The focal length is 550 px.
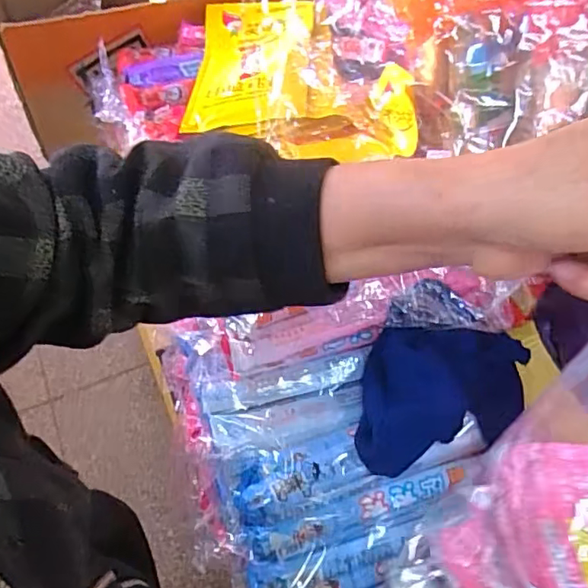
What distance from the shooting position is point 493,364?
508mm

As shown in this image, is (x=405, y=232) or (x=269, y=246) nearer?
(x=405, y=232)

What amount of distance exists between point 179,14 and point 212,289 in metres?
0.61

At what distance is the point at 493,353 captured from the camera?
1.667ft

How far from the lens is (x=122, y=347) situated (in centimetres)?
158.5

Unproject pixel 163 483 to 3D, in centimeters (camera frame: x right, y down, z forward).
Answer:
(-34.1, 49.4, 143.7)

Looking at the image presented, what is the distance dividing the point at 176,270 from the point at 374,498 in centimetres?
30.2

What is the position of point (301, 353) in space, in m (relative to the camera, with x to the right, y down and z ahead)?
(0.008, 0.056, 0.523)

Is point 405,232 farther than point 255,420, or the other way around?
point 255,420

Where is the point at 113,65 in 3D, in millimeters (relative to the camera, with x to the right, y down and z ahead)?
(-240, -305, 735)

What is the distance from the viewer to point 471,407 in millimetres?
505

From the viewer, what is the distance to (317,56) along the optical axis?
533 millimetres

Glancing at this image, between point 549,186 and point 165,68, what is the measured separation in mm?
632

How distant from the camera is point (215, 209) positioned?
283 mm

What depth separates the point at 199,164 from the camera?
292 mm

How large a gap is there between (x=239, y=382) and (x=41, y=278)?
259 millimetres

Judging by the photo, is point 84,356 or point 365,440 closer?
point 365,440

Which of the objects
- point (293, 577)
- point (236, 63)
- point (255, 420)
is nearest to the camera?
point (293, 577)

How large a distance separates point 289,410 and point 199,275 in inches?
9.60

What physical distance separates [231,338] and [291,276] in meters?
0.22

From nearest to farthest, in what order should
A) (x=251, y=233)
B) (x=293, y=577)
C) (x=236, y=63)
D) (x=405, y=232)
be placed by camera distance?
(x=405, y=232) < (x=251, y=233) < (x=293, y=577) < (x=236, y=63)

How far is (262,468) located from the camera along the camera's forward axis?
1.549 feet

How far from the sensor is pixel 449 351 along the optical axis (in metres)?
0.51
